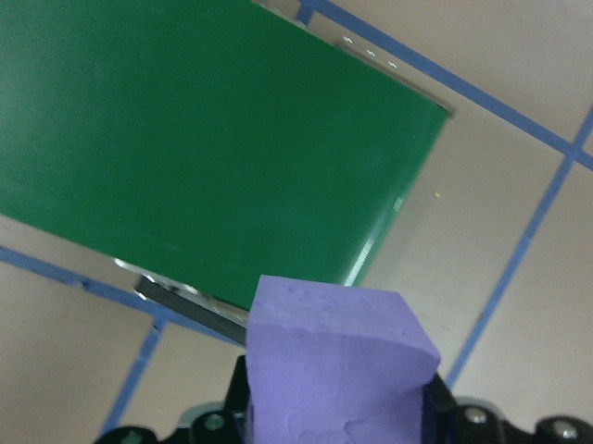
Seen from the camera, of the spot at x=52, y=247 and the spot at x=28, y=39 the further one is the spot at x=52, y=247.
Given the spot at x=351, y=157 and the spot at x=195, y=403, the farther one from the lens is the spot at x=195, y=403.
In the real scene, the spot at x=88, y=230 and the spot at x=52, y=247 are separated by 9.4 cm, point to point.
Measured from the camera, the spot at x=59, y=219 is 21.3 cm away.
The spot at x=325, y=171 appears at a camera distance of 22.6 cm.
